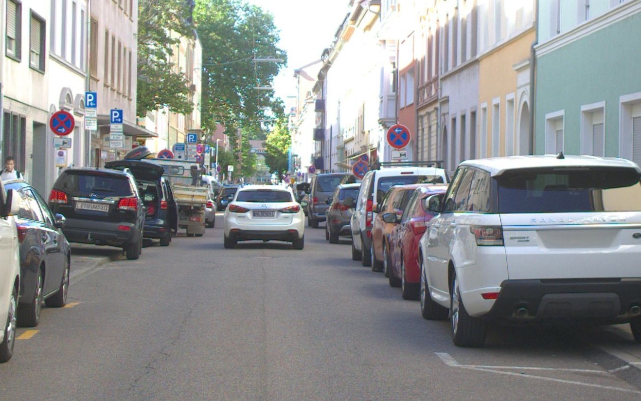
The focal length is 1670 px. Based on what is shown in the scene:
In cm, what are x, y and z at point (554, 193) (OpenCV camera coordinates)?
(204, -6, 1459)

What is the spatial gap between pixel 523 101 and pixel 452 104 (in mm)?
15316

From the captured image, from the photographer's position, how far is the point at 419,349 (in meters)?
14.7

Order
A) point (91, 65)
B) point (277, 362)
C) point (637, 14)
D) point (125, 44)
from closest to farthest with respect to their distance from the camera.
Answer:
1. point (277, 362)
2. point (637, 14)
3. point (91, 65)
4. point (125, 44)

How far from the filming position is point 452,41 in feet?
185

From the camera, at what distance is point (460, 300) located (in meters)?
16.3

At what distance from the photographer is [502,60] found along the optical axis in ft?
144

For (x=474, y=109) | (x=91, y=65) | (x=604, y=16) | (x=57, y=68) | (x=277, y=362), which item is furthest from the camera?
(x=91, y=65)

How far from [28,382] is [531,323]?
5.00m

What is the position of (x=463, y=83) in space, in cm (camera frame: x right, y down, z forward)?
(452, -368, 5293)

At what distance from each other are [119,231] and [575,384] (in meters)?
19.5

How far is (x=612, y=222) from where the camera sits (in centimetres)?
1441

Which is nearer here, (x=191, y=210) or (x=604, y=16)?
(x=604, y=16)

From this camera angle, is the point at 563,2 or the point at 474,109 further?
the point at 474,109

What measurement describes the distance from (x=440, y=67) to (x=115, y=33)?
12.0 meters

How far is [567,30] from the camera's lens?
113ft

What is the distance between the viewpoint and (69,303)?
19142 millimetres

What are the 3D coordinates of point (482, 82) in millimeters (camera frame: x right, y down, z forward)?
(4646, -3378, 48039)

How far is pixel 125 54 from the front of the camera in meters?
65.1

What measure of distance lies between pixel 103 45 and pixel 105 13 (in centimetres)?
108

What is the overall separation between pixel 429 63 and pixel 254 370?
2094 inches

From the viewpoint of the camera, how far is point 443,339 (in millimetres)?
15814
